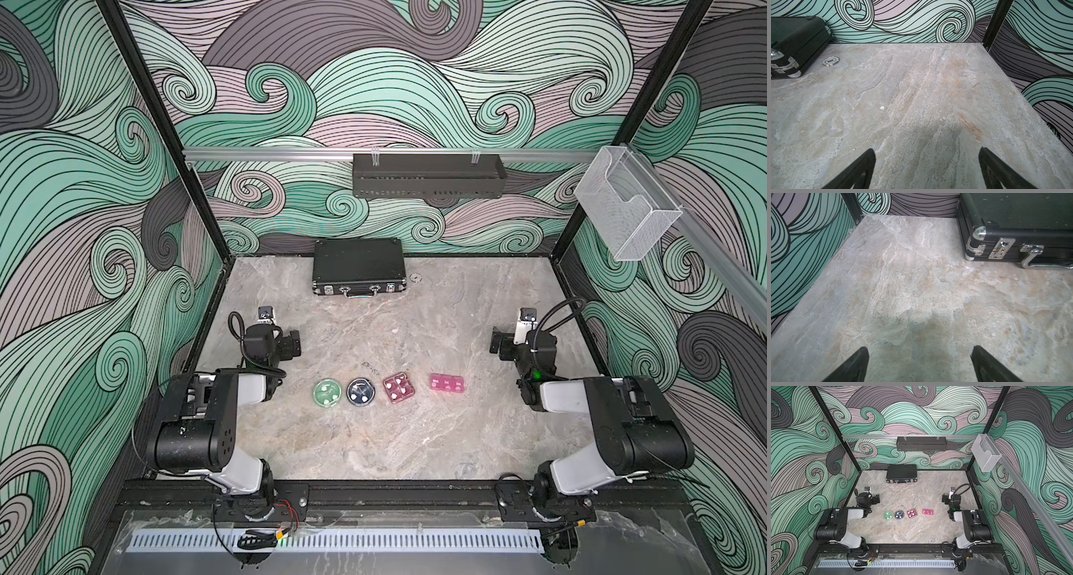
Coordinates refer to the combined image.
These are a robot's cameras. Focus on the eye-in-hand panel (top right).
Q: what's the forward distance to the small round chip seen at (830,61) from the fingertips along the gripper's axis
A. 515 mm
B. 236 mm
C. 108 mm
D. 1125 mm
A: B
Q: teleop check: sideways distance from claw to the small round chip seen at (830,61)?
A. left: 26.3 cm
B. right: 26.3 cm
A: A
